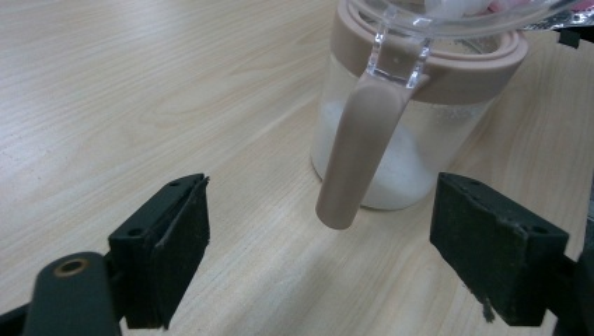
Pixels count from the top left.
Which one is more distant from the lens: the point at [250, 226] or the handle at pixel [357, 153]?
The point at [250, 226], it's more distant.
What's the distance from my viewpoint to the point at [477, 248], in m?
About 0.076m from the camera.
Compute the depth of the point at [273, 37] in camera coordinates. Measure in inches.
Somewhere near 12.0in.
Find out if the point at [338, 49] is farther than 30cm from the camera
No.
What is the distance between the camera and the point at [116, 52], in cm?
Estimated at 25.6cm.
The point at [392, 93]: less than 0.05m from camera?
No.
